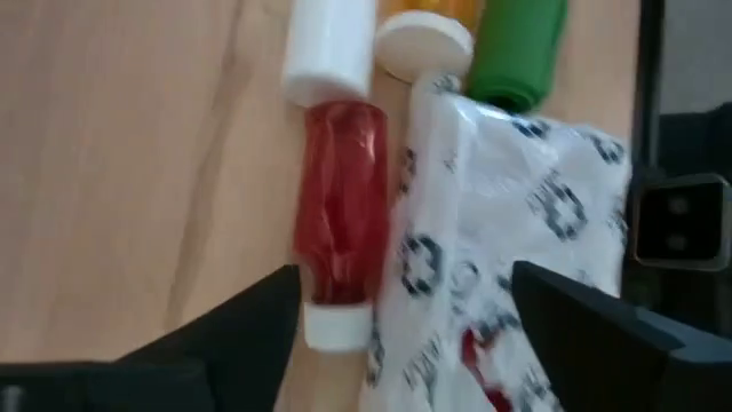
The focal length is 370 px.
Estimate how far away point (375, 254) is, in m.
0.161
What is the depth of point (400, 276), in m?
0.150
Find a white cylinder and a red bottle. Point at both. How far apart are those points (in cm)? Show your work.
White cylinder: at (328, 57), depth ≈ 15.4 cm
Red bottle: at (341, 224), depth ≈ 15.8 cm
Gap in the image plane ≈ 7.0 cm
Depth gap = 15.8 − 15.4 = 0.4 cm
Straight-line distance = √(gap in the image plane² + depth gap²) = √(7.0² + 0.4²) = 7.0 cm
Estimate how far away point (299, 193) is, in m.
0.180
